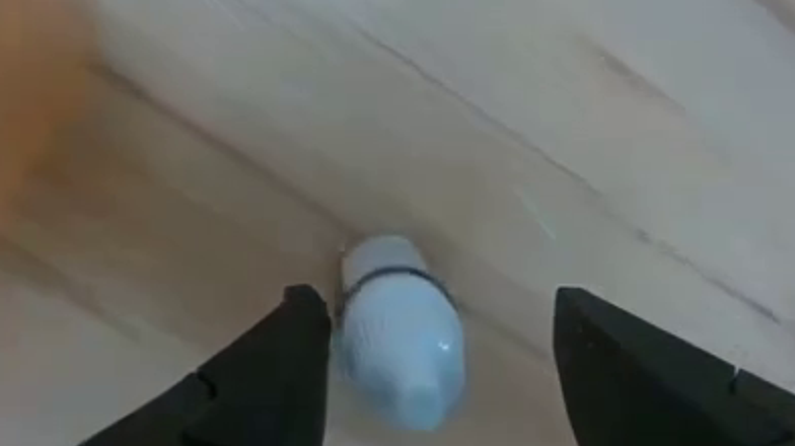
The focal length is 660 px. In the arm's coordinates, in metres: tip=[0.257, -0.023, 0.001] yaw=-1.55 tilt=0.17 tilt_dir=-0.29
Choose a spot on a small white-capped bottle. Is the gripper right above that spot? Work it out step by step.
Small white-capped bottle: at (400, 329)
Going straight down, the gripper lands at: (444, 311)
Gap right in the picture ≈ -0.008 m
Gap up in the picture ≈ 0.003 m
Picture right, in the arm's axes = (cos(yaw), sin(yaw)) = (cos(-1.55), sin(-1.55)) = (0.021, -1.000)
Picture up, in the arm's axes = (-sin(yaw), cos(yaw)) = (1.000, 0.021)
Move = gap right × picture right + gap up × picture up = -0.008 × (0.021, -1.000) + 0.003 × (1.000, 0.021) = (0.003, 0.008) m
Goal = tip + move = (0.257, -0.023) + (0.003, 0.008) = (0.260, -0.015) m
Length of the move = √(0.003² + 0.008²) = 0.009 m
Lined up (within 0.02 m)? 0.009 < 0.02, so yes
